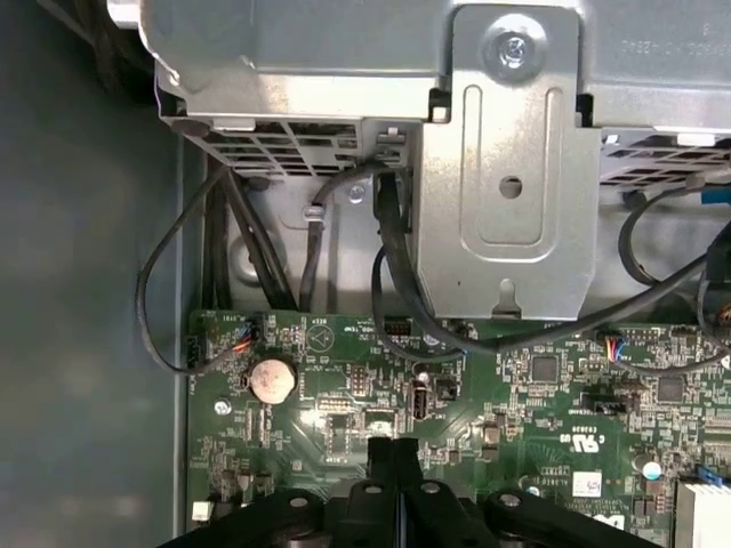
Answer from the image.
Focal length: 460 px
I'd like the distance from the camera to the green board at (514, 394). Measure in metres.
0.21 m
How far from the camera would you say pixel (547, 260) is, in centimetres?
12 cm
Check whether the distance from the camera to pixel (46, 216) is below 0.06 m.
No
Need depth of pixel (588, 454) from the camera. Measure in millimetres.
206 mm
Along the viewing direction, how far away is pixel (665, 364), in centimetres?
20 cm
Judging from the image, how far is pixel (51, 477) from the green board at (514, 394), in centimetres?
17 cm
